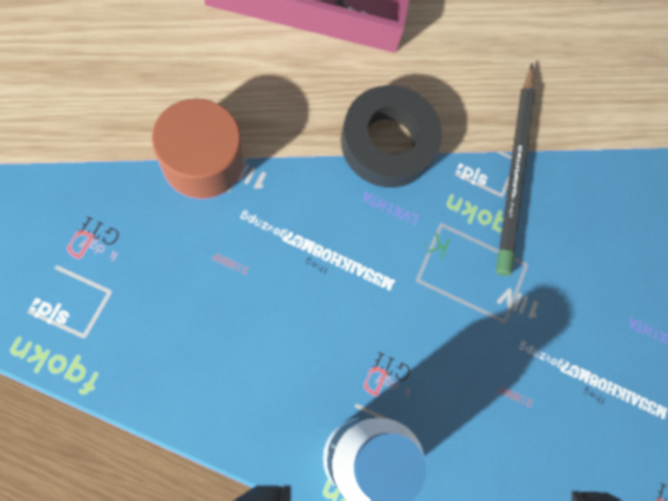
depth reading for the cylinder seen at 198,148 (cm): 35.7
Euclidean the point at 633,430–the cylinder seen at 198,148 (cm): 30.4
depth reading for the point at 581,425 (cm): 37.6
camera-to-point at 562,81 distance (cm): 43.3
